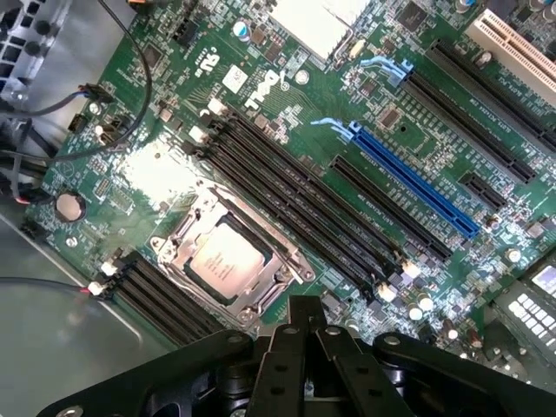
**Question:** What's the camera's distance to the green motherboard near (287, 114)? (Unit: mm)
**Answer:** 209

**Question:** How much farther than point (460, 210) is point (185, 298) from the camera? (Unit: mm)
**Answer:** 45

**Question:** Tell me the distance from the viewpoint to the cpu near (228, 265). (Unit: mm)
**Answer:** 229

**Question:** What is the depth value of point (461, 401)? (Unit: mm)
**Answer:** 84

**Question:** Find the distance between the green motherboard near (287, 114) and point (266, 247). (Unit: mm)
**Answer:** 85

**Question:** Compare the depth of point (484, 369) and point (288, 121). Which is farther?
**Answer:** point (288, 121)

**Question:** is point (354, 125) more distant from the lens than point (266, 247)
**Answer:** no

